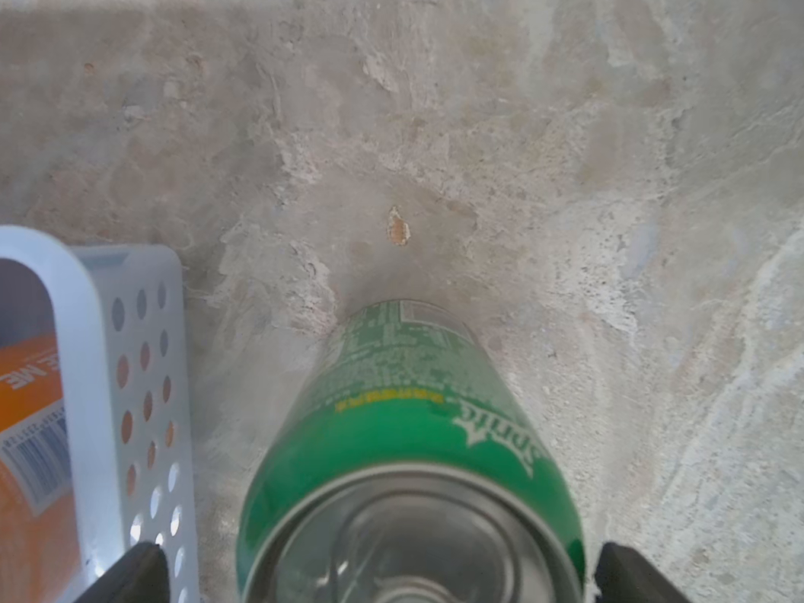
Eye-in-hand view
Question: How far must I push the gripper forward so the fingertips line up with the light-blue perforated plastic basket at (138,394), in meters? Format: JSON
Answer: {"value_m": 0.046}

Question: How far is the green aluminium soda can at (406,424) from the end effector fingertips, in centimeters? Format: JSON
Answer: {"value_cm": 2.9}

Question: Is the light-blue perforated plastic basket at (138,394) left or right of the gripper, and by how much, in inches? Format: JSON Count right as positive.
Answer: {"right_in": -2.6}

